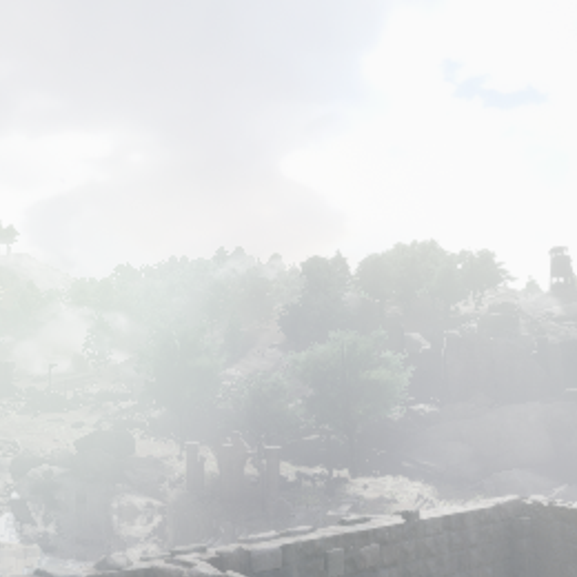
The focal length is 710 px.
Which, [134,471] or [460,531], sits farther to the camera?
[134,471]

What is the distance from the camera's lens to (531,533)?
56.9ft

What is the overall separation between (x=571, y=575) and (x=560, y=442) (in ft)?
183

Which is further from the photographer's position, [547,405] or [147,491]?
[547,405]

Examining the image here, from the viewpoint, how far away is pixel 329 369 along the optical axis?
67.3 metres

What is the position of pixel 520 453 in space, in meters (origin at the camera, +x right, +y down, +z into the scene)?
(21.18, 15.07, 69.20)

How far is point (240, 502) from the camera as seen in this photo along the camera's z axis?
180ft

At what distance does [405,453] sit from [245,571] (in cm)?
6213

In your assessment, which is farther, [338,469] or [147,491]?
[338,469]

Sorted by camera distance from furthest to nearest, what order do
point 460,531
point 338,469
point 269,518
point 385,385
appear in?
point 338,469
point 385,385
point 269,518
point 460,531

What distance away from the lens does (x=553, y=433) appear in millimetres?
69904

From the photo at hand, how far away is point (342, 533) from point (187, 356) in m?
62.1

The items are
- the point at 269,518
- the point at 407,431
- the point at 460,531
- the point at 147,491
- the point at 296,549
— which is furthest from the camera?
the point at 407,431

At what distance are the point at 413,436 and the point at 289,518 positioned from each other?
25170mm

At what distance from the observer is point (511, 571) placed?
17.2 m

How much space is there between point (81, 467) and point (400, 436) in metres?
32.4

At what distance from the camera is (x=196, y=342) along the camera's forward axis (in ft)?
245

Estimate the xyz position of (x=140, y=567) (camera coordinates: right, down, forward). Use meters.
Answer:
(-2.38, 4.37, 11.64)

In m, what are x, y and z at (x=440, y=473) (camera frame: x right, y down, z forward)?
(13.37, 16.43, 66.89)

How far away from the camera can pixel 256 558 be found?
12.8 meters

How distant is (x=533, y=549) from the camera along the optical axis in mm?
17287

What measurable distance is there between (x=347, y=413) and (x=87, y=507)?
22834 millimetres

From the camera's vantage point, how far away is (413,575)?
15.2 m
